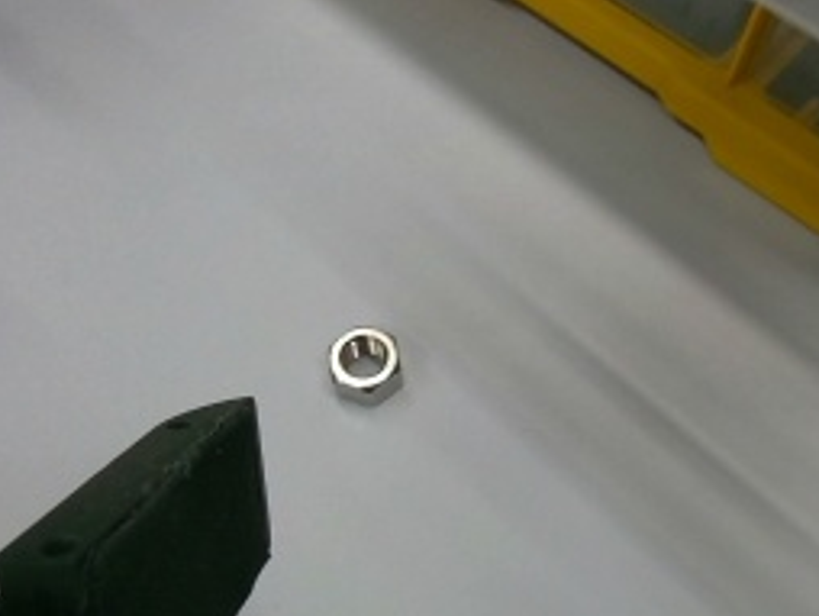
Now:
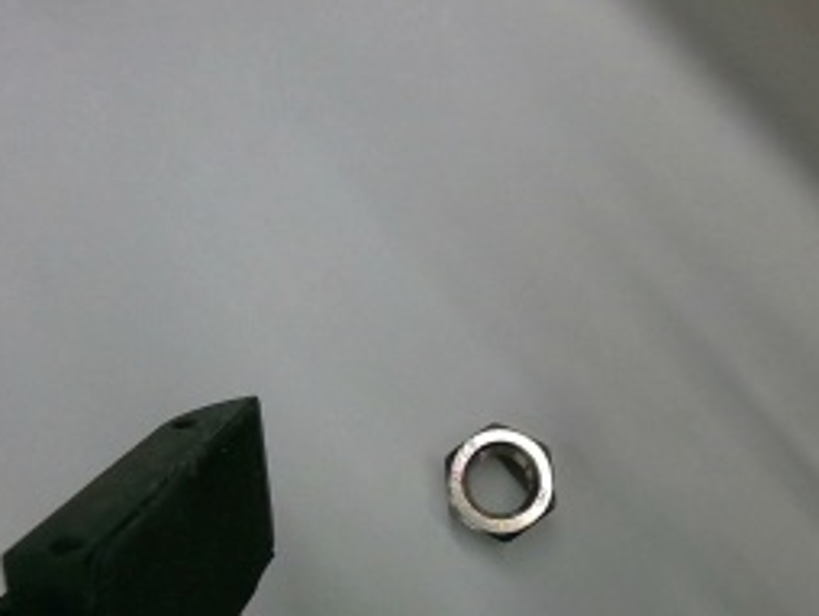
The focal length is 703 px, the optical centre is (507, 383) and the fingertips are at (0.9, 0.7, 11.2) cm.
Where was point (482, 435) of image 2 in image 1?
[350, 333]
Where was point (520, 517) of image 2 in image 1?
[378, 376]
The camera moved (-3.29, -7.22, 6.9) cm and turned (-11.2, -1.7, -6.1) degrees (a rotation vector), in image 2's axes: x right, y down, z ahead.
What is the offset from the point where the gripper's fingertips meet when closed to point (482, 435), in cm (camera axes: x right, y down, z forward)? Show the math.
Same point in image 1: (350, 333)
Lens distortion: small
Corrected for the turn = (350, 333) rotated by (11.2, 1.7, 6.1) degrees = (380, 176)
Parallax in y = 176 − 435 = -259 px
Pixels from centre = 176 − 383 = -207 px
Depth = (focal length × move down − pixels from centre × move ahead) / parallax = (703 × (-7.22) − (-207) × 6.9) / (-259) = (-5075.66 − (-1428.3)) / (-259) = -3647.36 / (-259) = 14.1 cm
Right of the camera = (x − centre x) × depth / focal length = (482 − 507) × 14.1 / 703 = -0.5 cm
Down from the camera = (y − centre y) × depth / focal length = (435 − 383) × 14.1 / 703 = 1.0 cm
Offset = (right, down, depth) − fingertips = (-0.5, 1.0, 14.1) − (0.9, 0.7, 11.2) = (-1.4, 0.3, 2.9) cm
Between the fingers? no
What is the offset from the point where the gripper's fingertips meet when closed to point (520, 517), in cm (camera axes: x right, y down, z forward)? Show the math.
Same point in image 1: (378, 376)
Lens distortion: small
Corrected for the turn = (378, 376) rotated by (11.2, 1.7, 6.1) degrees = (406, 224)
Parallax in y = 224 − 517 = -293 px
Pixels from centre = 224 − 383 = -159 px
Depth = (focal length × move down − pixels from centre × move ahead) / parallax = (703 × (-7.22) − (-159) × 6.9) / (-293) = (-5075.66 − (-1097.1)) / (-293) = -3978.56 / (-293) = 13.6 cm
Right of the camera = (x − centre x) × depth / focal length = (520 − 507) × 13.6 / 703 = 0.3 cm
Down from the camera = (y − centre y) × depth / focal length = (517 − 383) × 13.6 / 703 = 2.6 cm
Offset = (right, down, depth) − fingertips = (0.3, 2.6, 13.6) − (0.9, 0.7, 11.2) = (-0.6, 1.9, 2.4) cm
Between the fingers? no
